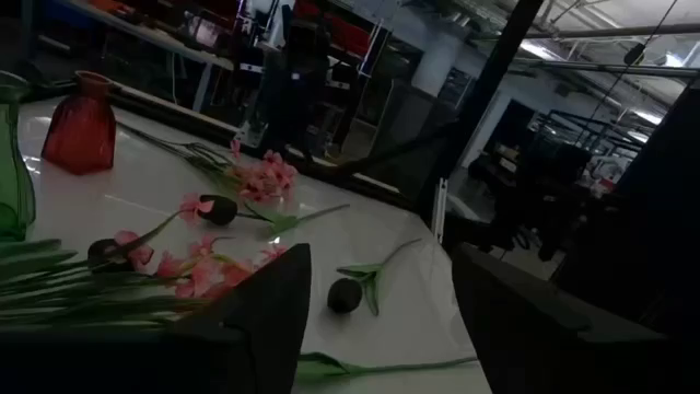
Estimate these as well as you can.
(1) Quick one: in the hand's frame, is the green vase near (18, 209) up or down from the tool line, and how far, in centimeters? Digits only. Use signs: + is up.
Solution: -5.4
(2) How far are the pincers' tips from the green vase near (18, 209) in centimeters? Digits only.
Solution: 35.1
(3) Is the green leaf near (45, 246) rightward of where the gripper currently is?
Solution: no
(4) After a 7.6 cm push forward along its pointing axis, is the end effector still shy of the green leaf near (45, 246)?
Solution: yes
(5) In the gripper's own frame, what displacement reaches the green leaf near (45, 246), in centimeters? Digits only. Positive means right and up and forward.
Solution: -26.7, -8.1, 16.4
